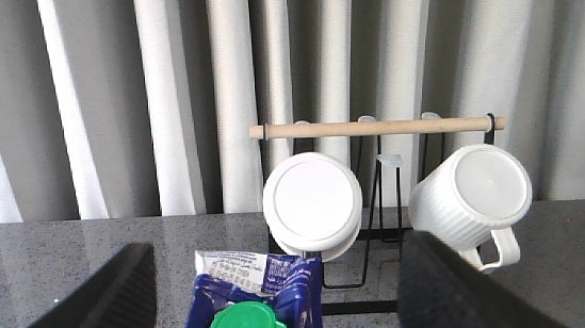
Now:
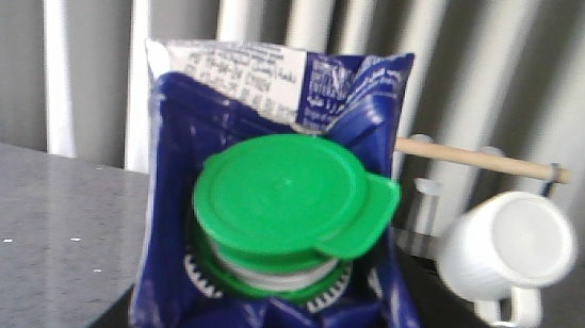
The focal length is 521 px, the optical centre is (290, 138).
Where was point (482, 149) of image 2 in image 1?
[421, 116]
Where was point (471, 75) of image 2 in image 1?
[394, 51]
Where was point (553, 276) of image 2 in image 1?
[520, 212]
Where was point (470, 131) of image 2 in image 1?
[405, 103]
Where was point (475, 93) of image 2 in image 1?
[402, 66]
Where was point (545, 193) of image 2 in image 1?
[489, 141]
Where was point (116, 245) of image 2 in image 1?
hidden
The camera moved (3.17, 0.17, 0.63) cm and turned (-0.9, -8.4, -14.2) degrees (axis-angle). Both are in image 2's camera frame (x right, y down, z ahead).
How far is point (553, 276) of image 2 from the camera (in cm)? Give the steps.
In image 1: (520, 212)
Lens distortion: small
With the camera's turn undone = (520, 212) rotated by (0.9, 8.4, 14.2) degrees = (590, 277)
Parallax in x = 590 - 553 = 37 px
Pixels from centre = 590 - 290 = 300 px
Depth = (focal length * move right - pixels from centre * move ahead) / parallax = (521 * 3.17 - 300 * 0.63) / 37 = (1651.57 - 189) / 37 = 1462.57 / 37 = 39.5 cm
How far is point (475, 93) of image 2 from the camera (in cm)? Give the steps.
In image 1: (402, 66)
Lens distortion: small
With the camera's turn undone = (402, 66) rotated by (0.9, 8.4, 14.2) degrees = (501, 95)
Parallax in x = 501 - 475 = 26 px
Pixels from centre = 501 - 290 = 211 px
Depth = (focal length * move right - pixels from centre * move ahead) / parallax = (521 * 3.17 - 211 * 0.63) / 26 = (1651.57 - 132.93) / 26 = 1518.64 / 26 = 58.4 cm
